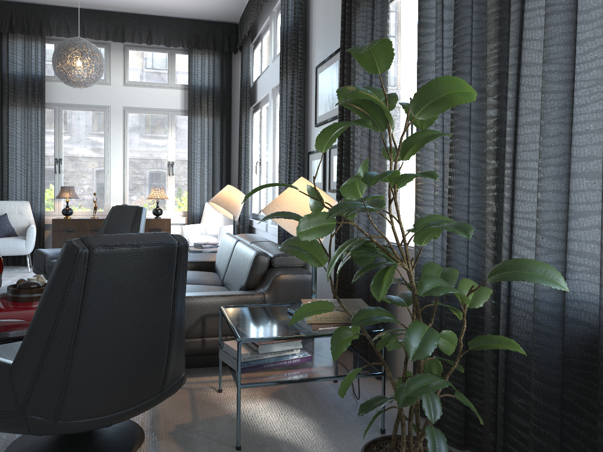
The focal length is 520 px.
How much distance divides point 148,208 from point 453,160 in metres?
5.80

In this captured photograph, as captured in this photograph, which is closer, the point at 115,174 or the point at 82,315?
the point at 82,315

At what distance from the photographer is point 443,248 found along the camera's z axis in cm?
207

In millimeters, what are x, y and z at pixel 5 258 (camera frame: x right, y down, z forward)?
(-3708, 663, 6526)

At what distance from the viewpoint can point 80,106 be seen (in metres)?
6.83

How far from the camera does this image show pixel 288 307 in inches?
93.4

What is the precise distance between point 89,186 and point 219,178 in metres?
1.71

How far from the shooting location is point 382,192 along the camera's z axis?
2.61 meters

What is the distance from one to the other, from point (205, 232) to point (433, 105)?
5962mm

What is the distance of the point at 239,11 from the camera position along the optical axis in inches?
267

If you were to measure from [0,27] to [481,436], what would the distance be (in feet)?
22.8

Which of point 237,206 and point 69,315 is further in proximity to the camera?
point 237,206

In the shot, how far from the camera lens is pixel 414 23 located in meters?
2.65

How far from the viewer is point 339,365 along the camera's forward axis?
2.15 meters

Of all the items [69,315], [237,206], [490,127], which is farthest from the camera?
[237,206]

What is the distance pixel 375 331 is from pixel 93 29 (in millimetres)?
6133

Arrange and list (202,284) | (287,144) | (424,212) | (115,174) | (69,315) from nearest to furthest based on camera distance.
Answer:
(69,315)
(424,212)
(202,284)
(287,144)
(115,174)

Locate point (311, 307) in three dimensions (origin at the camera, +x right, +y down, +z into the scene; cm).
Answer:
(3, 30, 155)

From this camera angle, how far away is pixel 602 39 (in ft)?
4.56

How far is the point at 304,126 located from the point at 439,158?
2299mm

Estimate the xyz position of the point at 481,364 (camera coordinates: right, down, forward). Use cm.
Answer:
(65, 57, 188)

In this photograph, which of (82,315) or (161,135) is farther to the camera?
(161,135)

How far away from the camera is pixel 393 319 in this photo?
141cm
